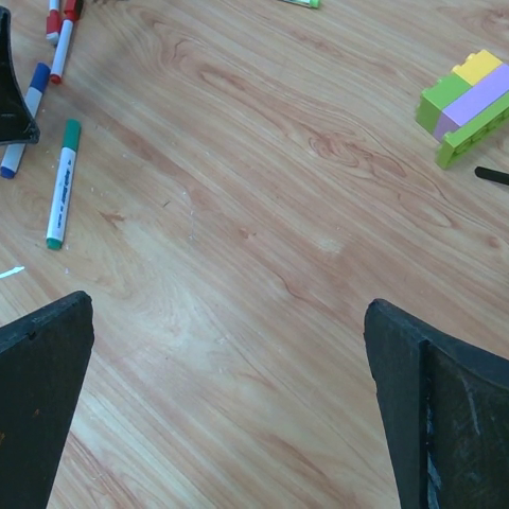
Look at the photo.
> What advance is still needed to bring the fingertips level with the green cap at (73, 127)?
I'd say 0.266 metres.
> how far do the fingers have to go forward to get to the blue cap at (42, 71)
Still 0.332 metres.
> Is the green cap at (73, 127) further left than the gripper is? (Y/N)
Y
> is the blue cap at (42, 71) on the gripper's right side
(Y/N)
N
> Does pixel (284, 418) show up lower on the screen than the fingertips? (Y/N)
Y.
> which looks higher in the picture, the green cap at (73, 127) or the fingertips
In the picture, the green cap at (73, 127) appears higher than the fingertips.
